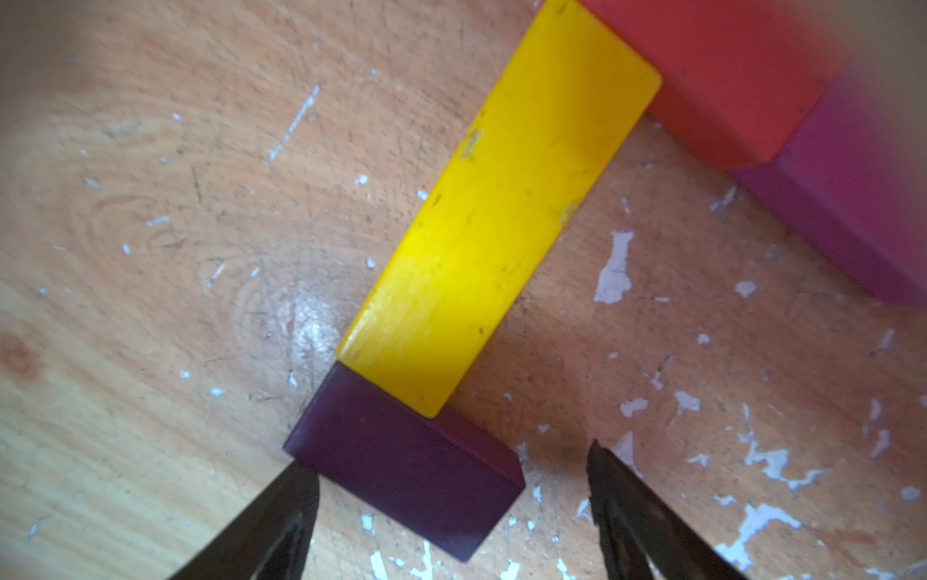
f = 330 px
What is the lateral distance, with direction, from the gripper tips to the long yellow block at pixel (496, 221)? Roughly is fine. Reply in plain English.
Answer:
Laterally, the long yellow block at pixel (496, 221) lies away from the gripper tips by 0.01 metres to the right.
Vertical misalignment, gripper frame, to the long yellow block at pixel (496, 221): how much and which way? Roughly is fine. Reply in plain English.
Answer:
In the end effector frame, the vertical misalignment between the approach axis and the long yellow block at pixel (496, 221) is 0.07 metres up.
So how far away from us is the dark purple block at pixel (401, 477) in this picture? Roughly is fine. Reply in plain English.
Answer:
Looking through the camera, the dark purple block at pixel (401, 477) is about 0.09 metres away.
